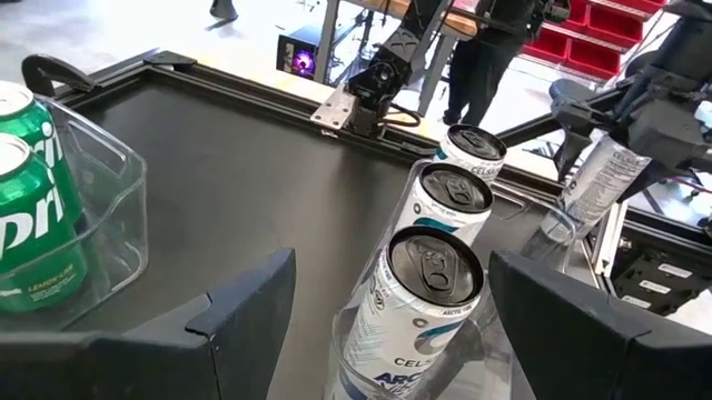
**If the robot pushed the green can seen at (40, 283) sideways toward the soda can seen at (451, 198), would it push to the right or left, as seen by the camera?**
right

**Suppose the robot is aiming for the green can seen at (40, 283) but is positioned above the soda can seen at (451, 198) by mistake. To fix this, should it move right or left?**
left

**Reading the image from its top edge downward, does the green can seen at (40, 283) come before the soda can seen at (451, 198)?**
no

